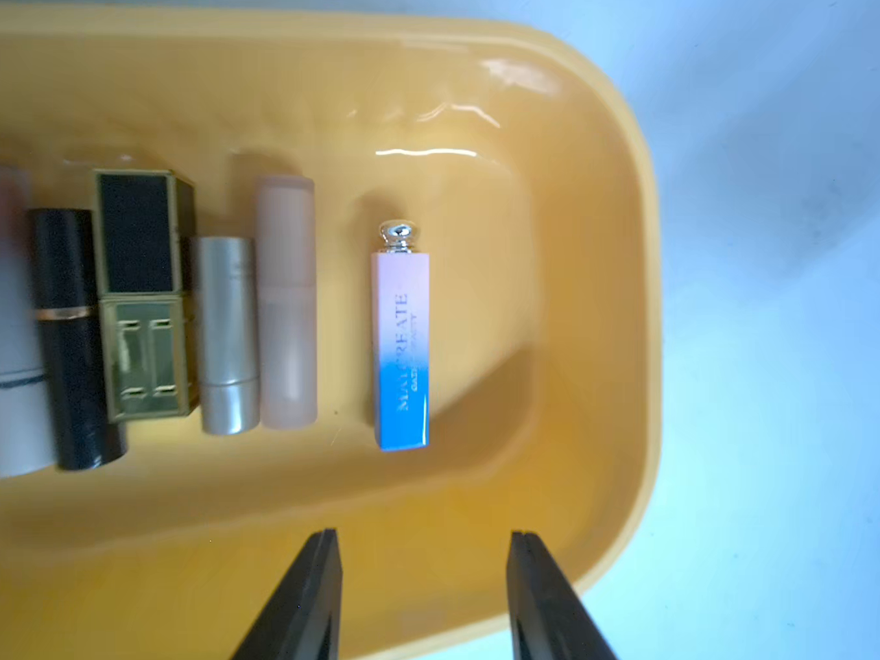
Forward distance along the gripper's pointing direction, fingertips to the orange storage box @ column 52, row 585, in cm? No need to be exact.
3 cm.
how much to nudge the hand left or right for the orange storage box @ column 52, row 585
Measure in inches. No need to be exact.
Left 5 in.
